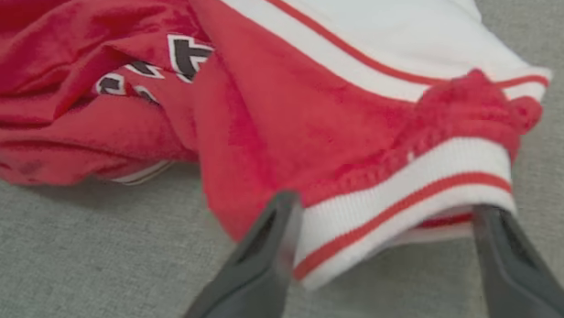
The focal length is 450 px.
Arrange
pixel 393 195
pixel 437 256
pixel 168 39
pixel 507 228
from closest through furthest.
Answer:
pixel 507 228, pixel 393 195, pixel 437 256, pixel 168 39

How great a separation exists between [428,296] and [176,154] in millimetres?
109

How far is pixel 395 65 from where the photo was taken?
14.3 cm

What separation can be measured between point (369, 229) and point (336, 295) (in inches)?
2.11

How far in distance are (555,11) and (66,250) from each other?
0.820ft

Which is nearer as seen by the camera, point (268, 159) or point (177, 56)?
point (268, 159)

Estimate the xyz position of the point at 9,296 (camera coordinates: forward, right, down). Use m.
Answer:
(0.193, -0.102, 0.053)

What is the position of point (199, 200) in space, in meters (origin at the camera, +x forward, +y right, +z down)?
(0.192, -0.032, 0.017)

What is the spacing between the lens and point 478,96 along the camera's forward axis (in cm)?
10.8

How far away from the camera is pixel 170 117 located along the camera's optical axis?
7.15 inches

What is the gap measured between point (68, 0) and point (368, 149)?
0.196m

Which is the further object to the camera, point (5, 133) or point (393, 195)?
point (5, 133)

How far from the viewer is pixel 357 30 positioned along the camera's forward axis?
0.155 m

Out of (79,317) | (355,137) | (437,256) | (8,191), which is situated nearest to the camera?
(355,137)

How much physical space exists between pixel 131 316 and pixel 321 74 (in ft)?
0.355

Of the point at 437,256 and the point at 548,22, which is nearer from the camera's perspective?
the point at 437,256

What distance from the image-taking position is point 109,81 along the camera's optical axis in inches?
7.90

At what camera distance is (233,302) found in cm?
7.9

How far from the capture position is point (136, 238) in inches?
7.49

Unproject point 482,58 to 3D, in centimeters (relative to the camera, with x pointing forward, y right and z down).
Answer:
(13.5, 6.3, -3.3)

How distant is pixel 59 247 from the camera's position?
0.654 ft

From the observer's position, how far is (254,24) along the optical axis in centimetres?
17.0

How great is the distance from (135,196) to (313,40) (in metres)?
0.100
